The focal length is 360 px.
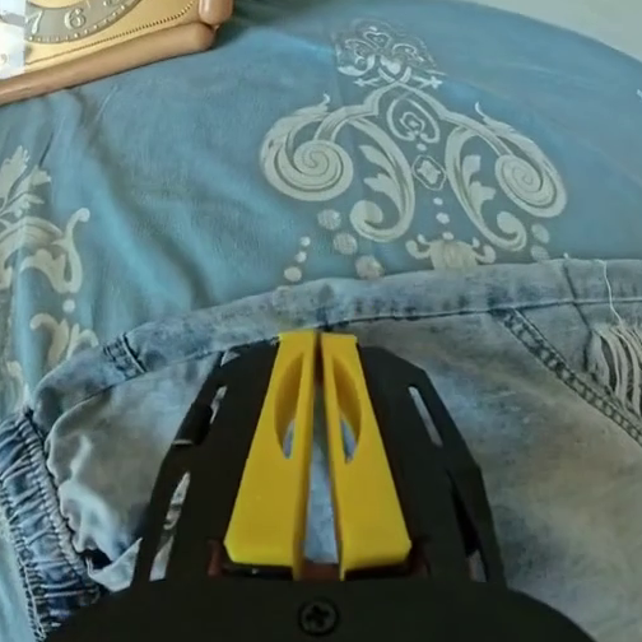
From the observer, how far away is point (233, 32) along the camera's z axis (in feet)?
1.028

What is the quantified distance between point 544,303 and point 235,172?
0.790 ft

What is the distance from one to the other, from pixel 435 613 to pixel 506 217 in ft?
0.861

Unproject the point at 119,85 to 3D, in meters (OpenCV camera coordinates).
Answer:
(-0.206, -0.247, 0.291)

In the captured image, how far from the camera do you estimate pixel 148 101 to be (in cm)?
27.9

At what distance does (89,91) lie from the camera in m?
0.291

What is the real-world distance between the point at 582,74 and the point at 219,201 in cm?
46.8

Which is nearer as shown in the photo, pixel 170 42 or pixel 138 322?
pixel 138 322

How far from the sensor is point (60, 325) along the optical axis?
0.209 meters

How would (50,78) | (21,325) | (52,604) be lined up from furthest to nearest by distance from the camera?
(50,78)
(21,325)
(52,604)

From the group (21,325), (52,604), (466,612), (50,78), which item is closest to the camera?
(466,612)

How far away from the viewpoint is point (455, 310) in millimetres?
218

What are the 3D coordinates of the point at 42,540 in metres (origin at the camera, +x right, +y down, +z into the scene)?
(-0.157, 0.120, 0.139)

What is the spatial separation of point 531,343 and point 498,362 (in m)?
0.032

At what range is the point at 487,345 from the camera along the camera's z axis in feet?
0.699

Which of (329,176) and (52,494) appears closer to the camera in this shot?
(52,494)

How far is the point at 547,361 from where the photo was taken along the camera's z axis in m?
0.212

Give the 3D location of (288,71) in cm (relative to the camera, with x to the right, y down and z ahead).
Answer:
(-2.9, -23.2, 28.8)

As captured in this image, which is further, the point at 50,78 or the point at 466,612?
the point at 50,78

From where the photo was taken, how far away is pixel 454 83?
0.289m

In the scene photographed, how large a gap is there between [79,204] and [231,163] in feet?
0.419

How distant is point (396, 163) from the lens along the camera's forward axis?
0.830 feet

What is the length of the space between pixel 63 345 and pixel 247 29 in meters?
0.365
